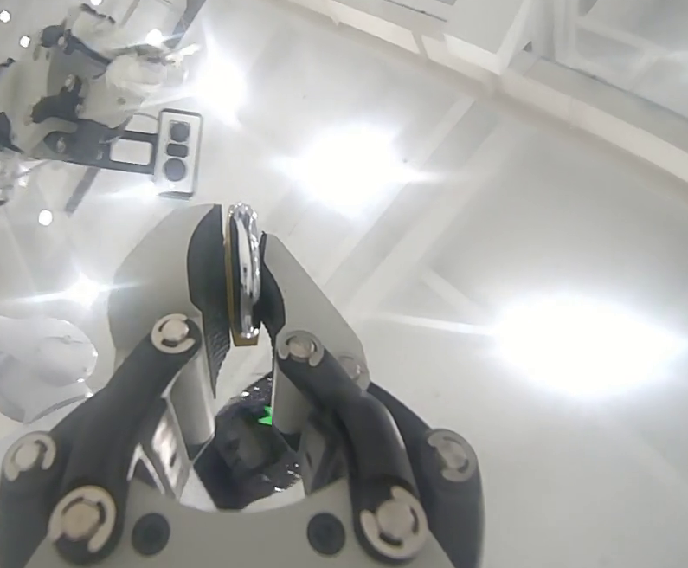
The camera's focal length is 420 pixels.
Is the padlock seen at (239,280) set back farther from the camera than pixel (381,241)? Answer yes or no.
No
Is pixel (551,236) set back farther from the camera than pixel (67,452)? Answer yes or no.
Yes
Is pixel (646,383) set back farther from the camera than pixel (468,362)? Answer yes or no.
No
